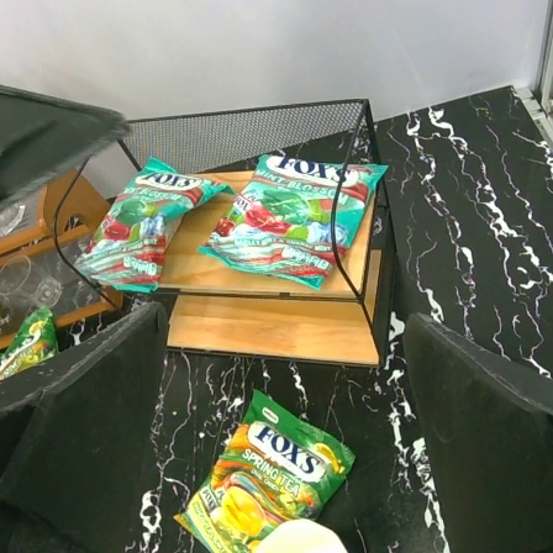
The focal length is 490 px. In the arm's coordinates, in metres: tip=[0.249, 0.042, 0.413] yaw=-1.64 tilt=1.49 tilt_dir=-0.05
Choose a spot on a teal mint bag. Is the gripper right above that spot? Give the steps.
Teal mint bag: at (275, 231)
Spot straight below the gripper: (408, 513)
Error right in the picture: about -0.067 m
Error up in the picture: about 0.208 m
Picture right, in the arm's axes = (cos(yaw), sin(yaw)) = (cos(-1.64), sin(-1.64)) = (-0.069, -0.998)
Picture up, in the arm's axes = (-sin(yaw), cos(yaw)) = (0.998, -0.069)
Move = error right * picture right + error up * picture up = -0.067 * (-0.069, -0.998) + 0.208 * (0.998, -0.069) = (0.212, 0.053) m
Goal = tip + move = (0.249, 0.042) + (0.212, 0.053) = (0.461, 0.095) m
Length of the move = sqrt(0.212^2 + 0.053^2) = 0.219 m
Lined up (within 0.02 m)? 0.219 >= 0.02, so no
